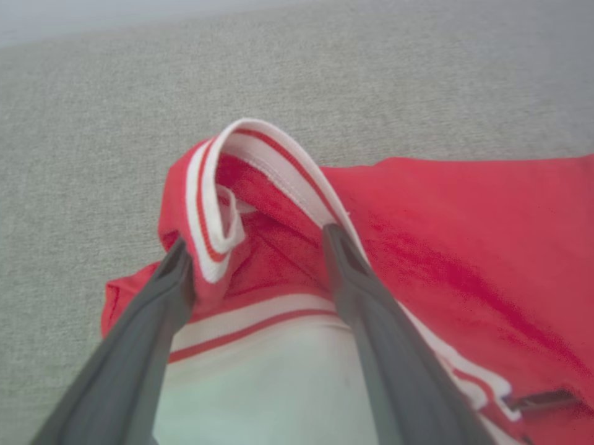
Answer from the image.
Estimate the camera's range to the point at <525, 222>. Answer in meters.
About 0.135 m from the camera.
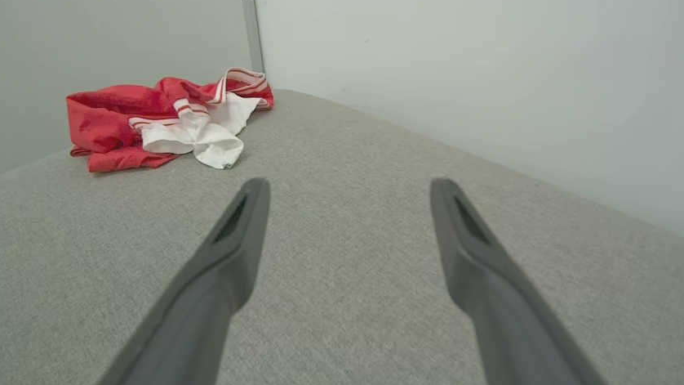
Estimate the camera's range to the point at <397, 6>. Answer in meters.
About 0.628 m from the camera.
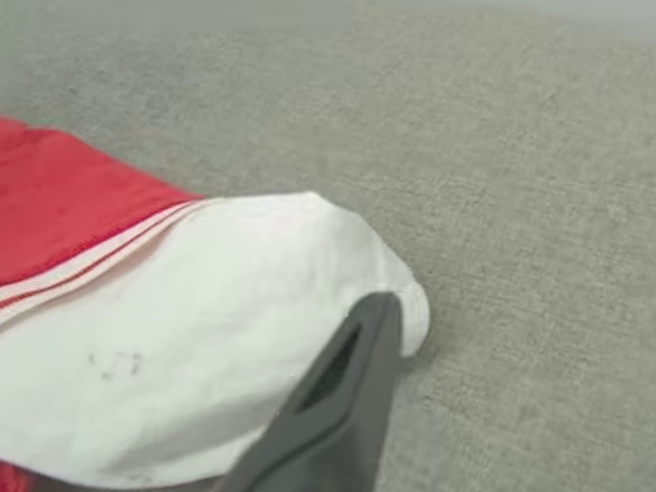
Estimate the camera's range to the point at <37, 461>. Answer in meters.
About 0.187 m from the camera.
